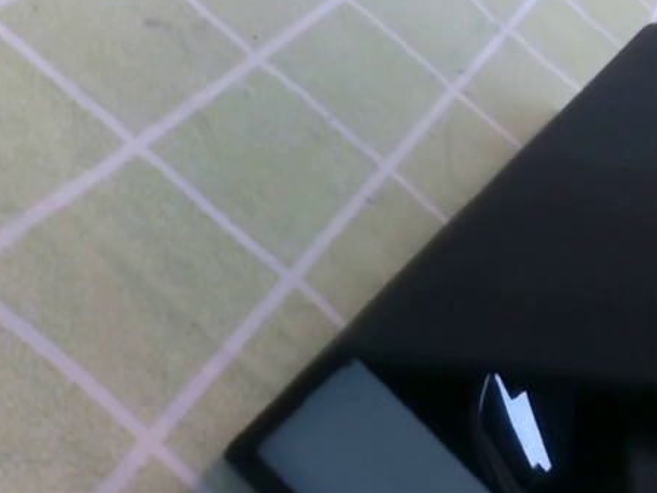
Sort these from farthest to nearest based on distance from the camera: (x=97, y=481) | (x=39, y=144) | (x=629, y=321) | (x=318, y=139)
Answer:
(x=318, y=139), (x=39, y=144), (x=97, y=481), (x=629, y=321)

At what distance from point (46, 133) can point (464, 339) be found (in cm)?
9.1

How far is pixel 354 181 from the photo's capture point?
0.20m

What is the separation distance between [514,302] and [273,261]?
6.5cm

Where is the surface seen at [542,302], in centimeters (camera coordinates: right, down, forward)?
(2.8, 0.7, 11.8)

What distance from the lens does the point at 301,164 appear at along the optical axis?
0.19 metres

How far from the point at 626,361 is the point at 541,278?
0.03m

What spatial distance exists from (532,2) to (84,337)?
0.21 meters

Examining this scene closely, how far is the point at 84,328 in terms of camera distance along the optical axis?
14.4 cm

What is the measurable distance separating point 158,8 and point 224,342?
0.09 meters

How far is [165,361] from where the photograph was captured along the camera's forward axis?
14.8 centimetres

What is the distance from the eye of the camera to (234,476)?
14.3 centimetres

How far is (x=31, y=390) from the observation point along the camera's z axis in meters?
0.13

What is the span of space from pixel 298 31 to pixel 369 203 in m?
0.05

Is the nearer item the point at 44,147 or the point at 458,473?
the point at 458,473

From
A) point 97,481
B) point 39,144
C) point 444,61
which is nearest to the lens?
point 97,481

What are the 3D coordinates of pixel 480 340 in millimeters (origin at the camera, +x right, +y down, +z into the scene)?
(19, 12, 113)

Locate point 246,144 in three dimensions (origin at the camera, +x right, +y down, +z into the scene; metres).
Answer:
(-0.017, -0.022, 0.188)

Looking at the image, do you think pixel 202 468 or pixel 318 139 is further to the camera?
pixel 318 139

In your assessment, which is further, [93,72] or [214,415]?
[93,72]

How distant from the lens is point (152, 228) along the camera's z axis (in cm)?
16.3

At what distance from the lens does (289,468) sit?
0.14 metres

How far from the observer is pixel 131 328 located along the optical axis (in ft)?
0.49
